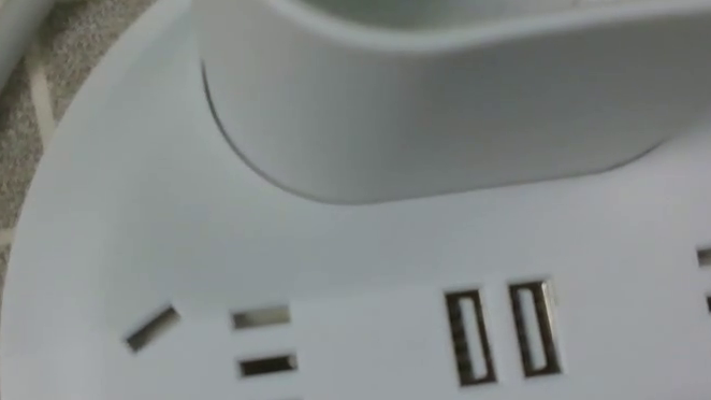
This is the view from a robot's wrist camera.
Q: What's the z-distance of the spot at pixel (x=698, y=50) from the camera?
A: ~9.7 centimeters
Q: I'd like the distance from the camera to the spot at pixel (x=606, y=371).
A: ~13.1 centimeters
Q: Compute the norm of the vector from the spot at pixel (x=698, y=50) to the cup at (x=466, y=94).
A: ~2.3 centimeters
